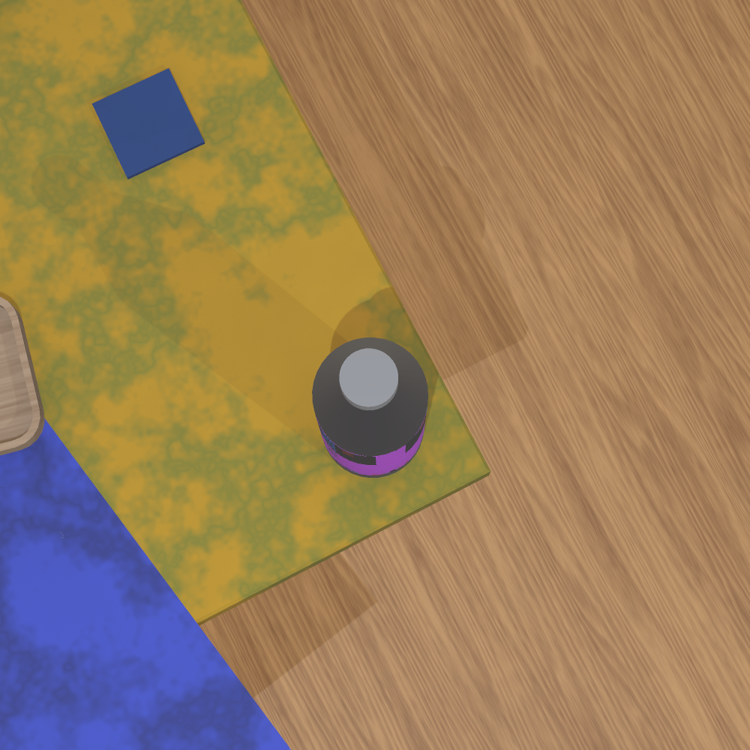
> Is pixel (418,381) set back farther from the camera than the tile at (148,124)?
No
> Is pixel (380,474) set back farther from the camera than the bottle at (370,406)?
Yes
> Is pixel (19,423) set back farther from the camera than pixel (688,573)?
No
> Is pixel (407,525) set back farther from the camera than pixel (402,316)?
Yes
> how far between the bottle at (370,406) and the tile at (148,124)
Approx. 31.0cm
> please estimate depth for pixel (169,488)
Approx. 108.0cm
> Not the pixel distance, the real one: how far is pixel (380,474) from pixel (407,525)?
Approx. 81.4cm
